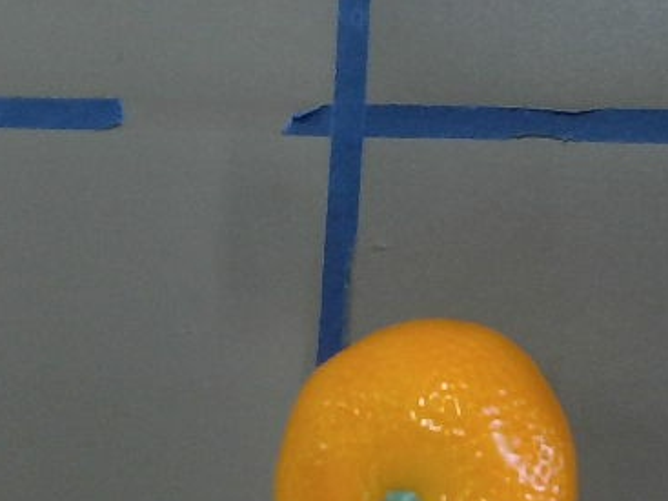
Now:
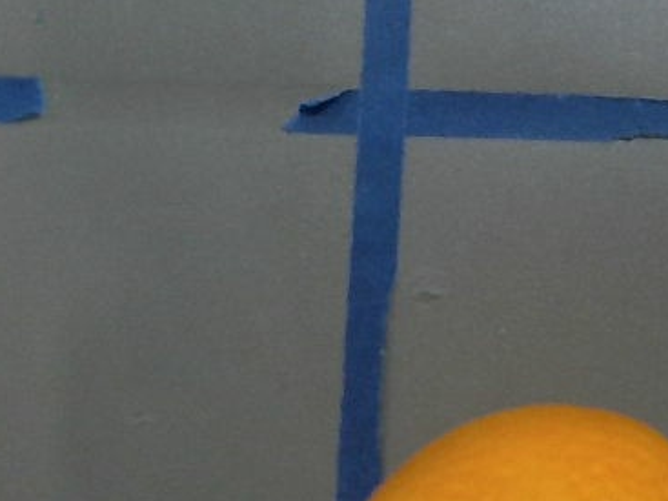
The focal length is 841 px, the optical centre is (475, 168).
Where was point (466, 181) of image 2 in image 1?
[406, 168]
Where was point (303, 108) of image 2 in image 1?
[294, 118]
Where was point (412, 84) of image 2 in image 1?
[368, 100]
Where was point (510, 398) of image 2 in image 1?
[434, 319]
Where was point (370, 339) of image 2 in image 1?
[339, 278]
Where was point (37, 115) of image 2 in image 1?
[119, 125]
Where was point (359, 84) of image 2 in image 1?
[332, 100]
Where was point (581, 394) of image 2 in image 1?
[482, 317]
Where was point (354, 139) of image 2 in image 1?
[328, 139]
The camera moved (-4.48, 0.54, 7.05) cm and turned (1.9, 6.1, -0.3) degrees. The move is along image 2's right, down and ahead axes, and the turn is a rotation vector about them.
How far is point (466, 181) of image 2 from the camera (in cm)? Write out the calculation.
Same point in image 1: (406, 168)
Lens distortion: small
Corrected for the turn = (406, 168) rotated by (-1.9, -6.1, 0.3) degrees = (315, 196)
Parallax in x = 315 − 466 = -151 px
Pixels from centre = 315 − 475 = -160 px
Depth = (focal length × move right − pixels from centre × move ahead) ÷ parallax = (841 × (-4.48) − (-160) × 7.05) ÷ (-151) = (-3767.68 − (-1128)) ÷ (-151) = -2639.68 ÷ (-151) = 17.5 cm
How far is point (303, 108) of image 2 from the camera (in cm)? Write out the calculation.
Same point in image 1: (294, 118)
Lens distortion: small
Corrected for the turn = (294, 118) rotated by (-1.9, -6.1, 0.3) degrees = (198, 144)
Parallax in x = 198 − 303 = -105 px
Pixels from centre = 198 − 475 = -277 px
Depth = (focal length × move right − pixels from centre × move ahead) ÷ parallax = (841 × (-4.48) − (-277) × 7.05) ÷ (-105) = (-3767.68 − (-1952.85)) ÷ (-105) = -1814.83 ÷ (-105) = 17.3 cm
